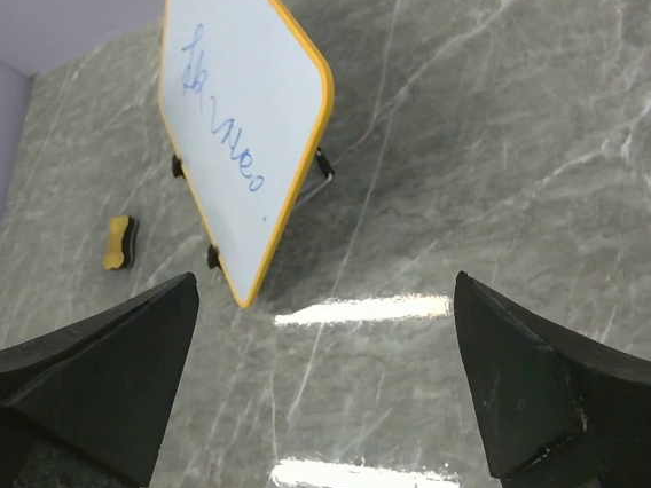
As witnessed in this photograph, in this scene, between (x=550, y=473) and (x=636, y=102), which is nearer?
(x=550, y=473)

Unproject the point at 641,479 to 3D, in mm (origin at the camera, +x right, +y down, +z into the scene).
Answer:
(43, 32, 61)

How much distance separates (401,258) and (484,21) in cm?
26.0

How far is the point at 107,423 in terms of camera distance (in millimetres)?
96

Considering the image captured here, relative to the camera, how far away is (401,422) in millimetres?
392

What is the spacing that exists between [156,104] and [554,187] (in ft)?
1.831

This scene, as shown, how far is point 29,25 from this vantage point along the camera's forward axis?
0.766 metres

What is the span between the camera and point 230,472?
1.507 ft

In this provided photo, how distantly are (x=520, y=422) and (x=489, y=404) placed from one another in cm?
2.0

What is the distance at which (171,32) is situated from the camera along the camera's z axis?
525 millimetres

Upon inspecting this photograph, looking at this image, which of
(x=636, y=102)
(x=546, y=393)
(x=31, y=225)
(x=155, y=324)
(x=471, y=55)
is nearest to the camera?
(x=546, y=393)

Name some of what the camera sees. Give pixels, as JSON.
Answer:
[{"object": "wire prop", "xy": [328, 174]}]

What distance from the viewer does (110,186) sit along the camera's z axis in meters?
0.671

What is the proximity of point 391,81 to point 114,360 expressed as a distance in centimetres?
45.0

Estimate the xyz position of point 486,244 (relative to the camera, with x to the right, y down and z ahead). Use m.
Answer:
(0.143, 0.000, 0.394)

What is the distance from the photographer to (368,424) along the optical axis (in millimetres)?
405

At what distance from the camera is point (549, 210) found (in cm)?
37.6

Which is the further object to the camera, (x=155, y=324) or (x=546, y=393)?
(x=155, y=324)
